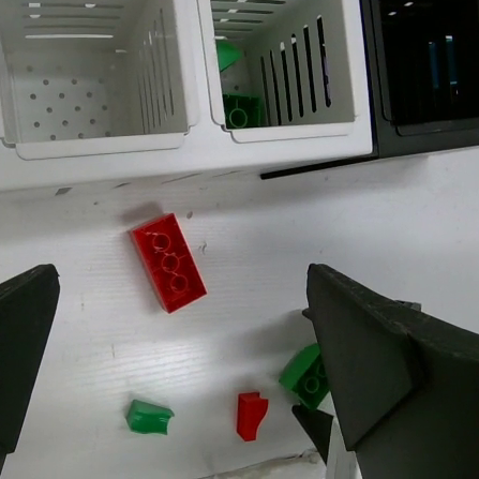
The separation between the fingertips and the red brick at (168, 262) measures 15.0 centimeters.
